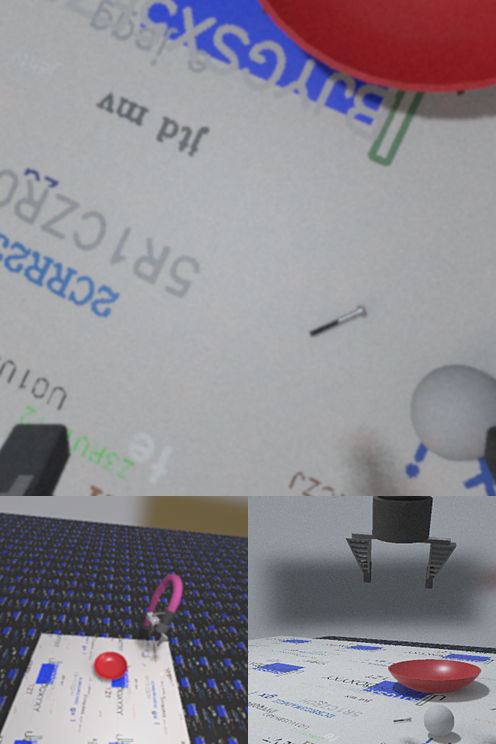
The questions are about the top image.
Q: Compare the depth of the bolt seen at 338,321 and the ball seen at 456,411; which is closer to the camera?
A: The ball.
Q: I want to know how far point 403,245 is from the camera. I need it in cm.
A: Approx. 32.1 cm.
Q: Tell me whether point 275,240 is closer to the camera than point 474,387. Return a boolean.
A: False
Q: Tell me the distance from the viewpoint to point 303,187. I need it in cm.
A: Approx. 33.2 cm.
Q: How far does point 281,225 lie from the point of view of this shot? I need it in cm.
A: Approx. 33.2 cm.
